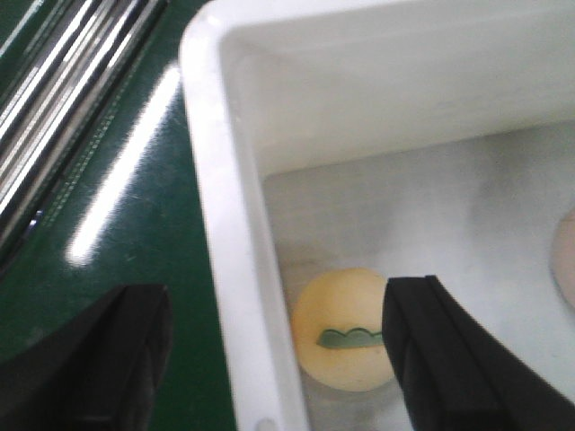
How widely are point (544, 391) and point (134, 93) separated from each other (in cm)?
38.3

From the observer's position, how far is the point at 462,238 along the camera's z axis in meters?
0.363

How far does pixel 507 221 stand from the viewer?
0.366 m

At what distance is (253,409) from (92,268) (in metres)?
0.265

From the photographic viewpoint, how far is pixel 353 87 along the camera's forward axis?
0.237 metres

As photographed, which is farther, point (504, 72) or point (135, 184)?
point (135, 184)

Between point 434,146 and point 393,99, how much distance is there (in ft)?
0.437

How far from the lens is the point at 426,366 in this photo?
83 mm

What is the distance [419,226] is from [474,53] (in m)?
0.173

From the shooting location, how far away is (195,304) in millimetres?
354

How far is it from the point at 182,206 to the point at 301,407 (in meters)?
0.231

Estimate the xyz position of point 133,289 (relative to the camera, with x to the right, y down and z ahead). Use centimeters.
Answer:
(-3.3, 2.2, 10.6)

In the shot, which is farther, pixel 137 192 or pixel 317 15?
pixel 137 192

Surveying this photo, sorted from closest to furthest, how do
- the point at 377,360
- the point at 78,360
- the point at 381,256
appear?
the point at 78,360, the point at 377,360, the point at 381,256

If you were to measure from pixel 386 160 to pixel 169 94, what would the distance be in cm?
19.7

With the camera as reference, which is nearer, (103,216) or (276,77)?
(276,77)

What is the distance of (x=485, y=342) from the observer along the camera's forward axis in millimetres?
85

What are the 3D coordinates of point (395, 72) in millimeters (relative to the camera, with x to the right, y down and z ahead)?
(62, -62, 228)

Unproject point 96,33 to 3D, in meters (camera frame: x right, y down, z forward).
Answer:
(-0.161, -0.146, 0.409)

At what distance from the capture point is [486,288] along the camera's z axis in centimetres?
35.5

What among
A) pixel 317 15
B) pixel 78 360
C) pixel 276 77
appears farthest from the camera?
pixel 276 77

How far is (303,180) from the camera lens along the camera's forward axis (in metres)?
0.373

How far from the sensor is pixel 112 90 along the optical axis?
1.299ft
